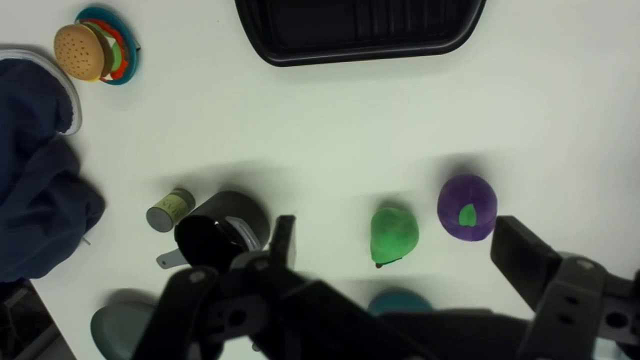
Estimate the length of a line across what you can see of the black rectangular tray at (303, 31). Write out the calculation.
Actual span ≈ 23.7 cm
Edges: (246, 33), (471, 33)
Apparent span = 471 - 246 = 225 px
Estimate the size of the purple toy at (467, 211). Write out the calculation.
Actual span ≈ 7.5 cm
Edges: (467, 174), (467, 240)
Apparent span = 240 - 174 = 66 px
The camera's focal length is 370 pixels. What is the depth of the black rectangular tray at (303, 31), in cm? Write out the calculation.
Distance from the camera = focal length * actual span / apparent span = 370 * 23.7 / 225 = 39.0 cm
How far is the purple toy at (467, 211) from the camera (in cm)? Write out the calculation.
Distance from the camera = focal length * actual span / apparent span = 370 * 7.5 / 66 = 42.0 cm
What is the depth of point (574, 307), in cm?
8.9
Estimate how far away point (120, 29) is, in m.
0.470
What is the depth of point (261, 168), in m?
0.518
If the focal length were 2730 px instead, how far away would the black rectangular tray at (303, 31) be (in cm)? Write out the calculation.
Distance from the camera = focal length * actual span / apparent span = 2730 * 23.7 / 225 = 287.6 cm
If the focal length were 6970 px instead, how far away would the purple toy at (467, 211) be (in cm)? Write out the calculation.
Distance from the camera = focal length * actual span / apparent span = 6970 * 7.5 / 66 = 792.0 cm
